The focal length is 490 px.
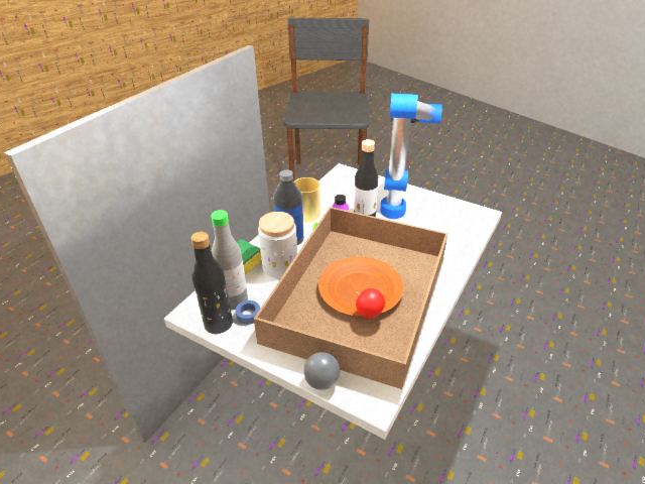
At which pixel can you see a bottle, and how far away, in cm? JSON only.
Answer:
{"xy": [366, 182], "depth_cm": 119.9}

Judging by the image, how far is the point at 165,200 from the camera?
4.507ft

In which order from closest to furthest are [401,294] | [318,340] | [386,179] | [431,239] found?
[318,340], [401,294], [431,239], [386,179]

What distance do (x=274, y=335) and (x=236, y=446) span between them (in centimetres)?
86.8

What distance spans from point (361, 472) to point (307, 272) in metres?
0.794

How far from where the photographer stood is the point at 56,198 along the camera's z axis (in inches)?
42.84

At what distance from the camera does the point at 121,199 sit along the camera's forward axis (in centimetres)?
124.0

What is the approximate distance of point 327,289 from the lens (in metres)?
1.086

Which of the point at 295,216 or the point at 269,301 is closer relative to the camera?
the point at 269,301

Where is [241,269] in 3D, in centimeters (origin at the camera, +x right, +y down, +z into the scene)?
(-16.6, 5.7, 101.8)

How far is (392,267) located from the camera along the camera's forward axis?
3.710 ft

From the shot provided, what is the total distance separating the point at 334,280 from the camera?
43.92 inches

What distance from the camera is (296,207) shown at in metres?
1.162

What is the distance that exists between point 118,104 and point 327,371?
2.574 ft

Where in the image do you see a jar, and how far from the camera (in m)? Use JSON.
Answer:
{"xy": [277, 242], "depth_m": 1.065}

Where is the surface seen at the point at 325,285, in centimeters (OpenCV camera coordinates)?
(0.6, 9.8, 109.4)

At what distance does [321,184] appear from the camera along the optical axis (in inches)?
57.21

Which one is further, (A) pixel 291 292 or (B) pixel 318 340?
(A) pixel 291 292

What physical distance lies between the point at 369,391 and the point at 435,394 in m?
0.970
